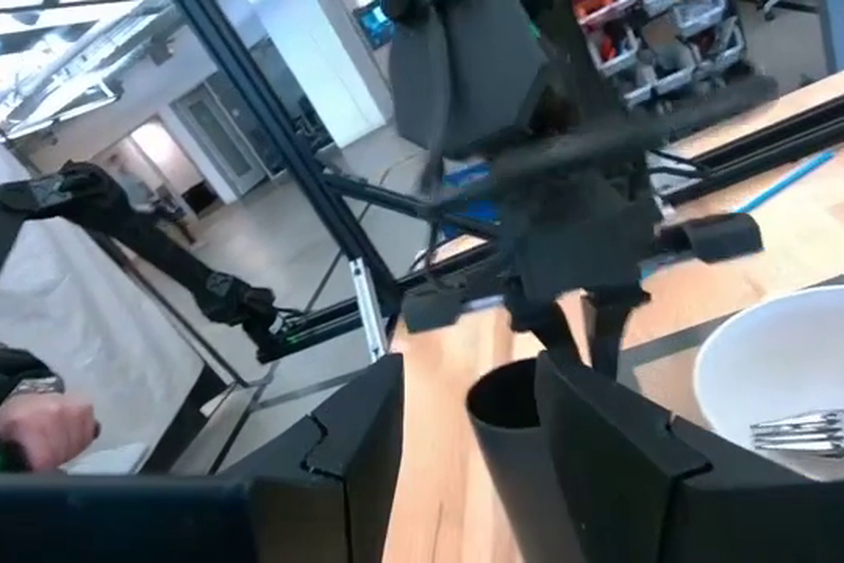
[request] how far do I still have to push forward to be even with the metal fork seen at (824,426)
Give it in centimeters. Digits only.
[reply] 16.4
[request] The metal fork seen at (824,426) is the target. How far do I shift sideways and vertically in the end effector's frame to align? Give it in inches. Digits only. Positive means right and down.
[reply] [9.4, 5.3]
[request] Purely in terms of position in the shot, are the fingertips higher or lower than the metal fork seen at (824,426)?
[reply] higher
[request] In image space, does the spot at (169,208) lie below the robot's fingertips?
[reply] no
